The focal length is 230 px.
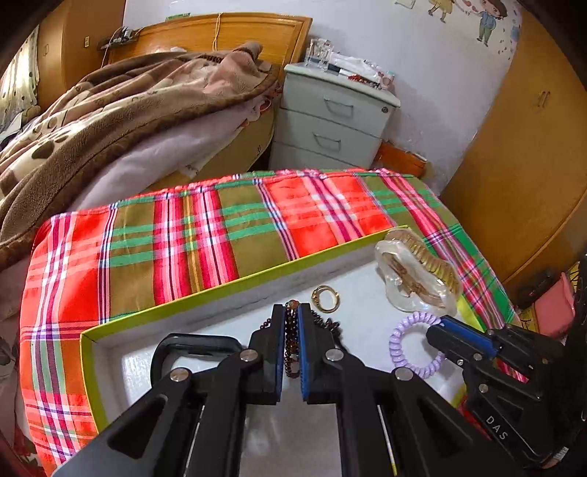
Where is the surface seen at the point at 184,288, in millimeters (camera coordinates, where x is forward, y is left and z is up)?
(149, 76, -26)

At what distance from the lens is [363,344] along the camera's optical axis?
5.91 inches

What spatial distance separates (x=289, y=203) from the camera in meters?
0.222

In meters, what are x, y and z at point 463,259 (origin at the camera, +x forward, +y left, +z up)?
(0.237, -0.232, -0.010)

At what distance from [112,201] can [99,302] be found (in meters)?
0.221

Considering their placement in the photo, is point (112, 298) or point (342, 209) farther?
point (342, 209)

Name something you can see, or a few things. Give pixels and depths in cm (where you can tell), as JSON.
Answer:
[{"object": "grey bedside cabinet", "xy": [337, 120], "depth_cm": 66.6}, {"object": "gold ring", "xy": [325, 298]}, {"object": "dark beaded bracelet", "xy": [290, 341]}, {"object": "purple spiral hair tie", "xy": [403, 341]}, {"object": "plaid cloth", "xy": [176, 235], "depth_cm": 17.4}, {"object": "brown blanket", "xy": [110, 110]}]

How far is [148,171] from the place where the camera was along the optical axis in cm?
31.1

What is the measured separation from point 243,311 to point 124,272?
0.334 feet

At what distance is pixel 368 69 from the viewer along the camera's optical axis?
0.641 meters

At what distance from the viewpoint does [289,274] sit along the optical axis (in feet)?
0.494

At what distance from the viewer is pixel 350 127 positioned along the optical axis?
0.674m

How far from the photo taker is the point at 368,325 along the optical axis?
16.1 centimetres

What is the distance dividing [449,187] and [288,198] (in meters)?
1.341

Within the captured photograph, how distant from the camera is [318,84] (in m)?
0.578

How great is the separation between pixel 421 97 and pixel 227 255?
126.3 centimetres

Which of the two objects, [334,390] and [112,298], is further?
[112,298]

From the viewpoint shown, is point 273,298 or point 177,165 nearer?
point 273,298
